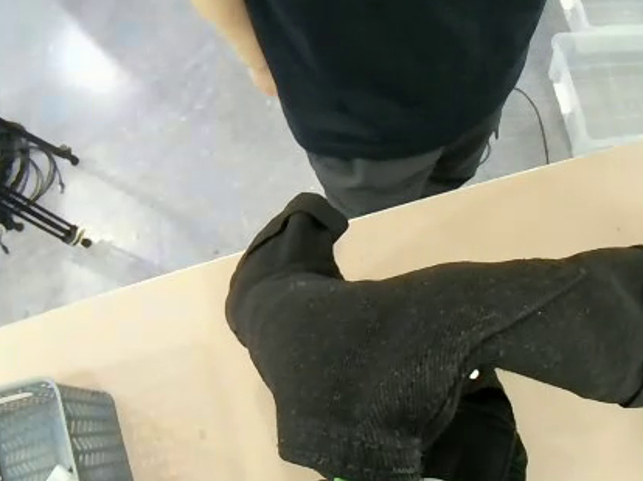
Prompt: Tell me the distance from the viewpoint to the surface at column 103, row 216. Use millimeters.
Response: 1683 mm.

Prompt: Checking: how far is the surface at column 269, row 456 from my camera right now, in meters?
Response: About 0.57 m.

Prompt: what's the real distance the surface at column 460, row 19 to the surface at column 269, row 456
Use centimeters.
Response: I get 48 cm.

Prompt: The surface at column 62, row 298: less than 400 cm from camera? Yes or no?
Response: yes

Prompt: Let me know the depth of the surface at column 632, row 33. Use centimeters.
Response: About 143 cm from the camera.

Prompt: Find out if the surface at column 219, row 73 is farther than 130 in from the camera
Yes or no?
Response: no

